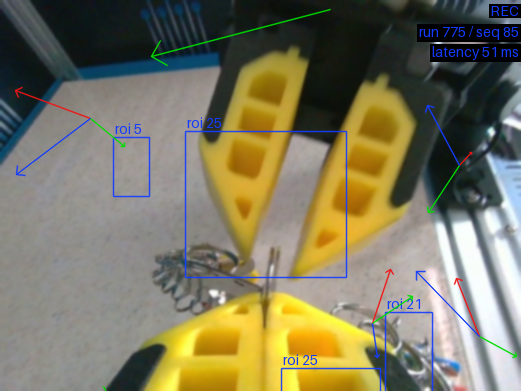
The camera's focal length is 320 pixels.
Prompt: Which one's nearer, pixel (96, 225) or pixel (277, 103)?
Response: Looks like pixel (277, 103).

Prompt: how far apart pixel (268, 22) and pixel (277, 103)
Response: Roughly 27 millimeters in a straight line.

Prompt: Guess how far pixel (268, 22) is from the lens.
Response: Approximately 106 millimeters.

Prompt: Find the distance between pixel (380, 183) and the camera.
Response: It's roughly 94 millimeters from the lens.

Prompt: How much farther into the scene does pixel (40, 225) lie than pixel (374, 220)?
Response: That's about 375 millimeters.

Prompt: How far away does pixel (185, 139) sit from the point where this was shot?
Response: Pixel (185, 139) sits about 527 millimeters away.

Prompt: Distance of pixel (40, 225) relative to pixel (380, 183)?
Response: That's roughly 525 millimeters.

